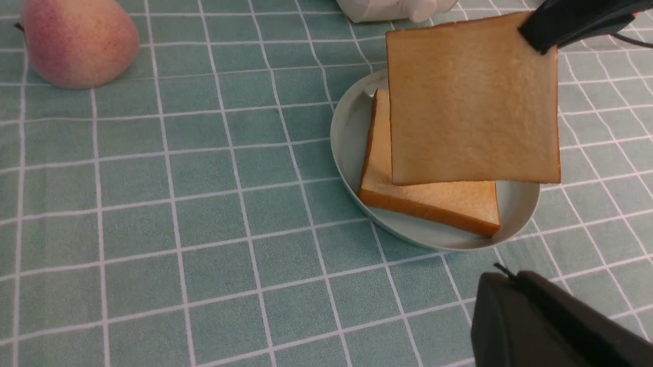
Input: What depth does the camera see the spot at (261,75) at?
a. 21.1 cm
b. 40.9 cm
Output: b. 40.9 cm
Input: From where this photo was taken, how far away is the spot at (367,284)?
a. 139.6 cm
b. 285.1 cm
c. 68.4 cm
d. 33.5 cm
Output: d. 33.5 cm
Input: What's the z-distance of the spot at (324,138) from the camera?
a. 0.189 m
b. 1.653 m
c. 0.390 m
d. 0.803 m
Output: c. 0.390 m
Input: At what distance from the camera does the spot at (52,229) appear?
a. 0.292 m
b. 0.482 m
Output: a. 0.292 m
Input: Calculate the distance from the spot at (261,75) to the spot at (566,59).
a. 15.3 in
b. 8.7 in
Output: a. 15.3 in
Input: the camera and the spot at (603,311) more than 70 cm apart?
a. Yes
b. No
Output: b. No
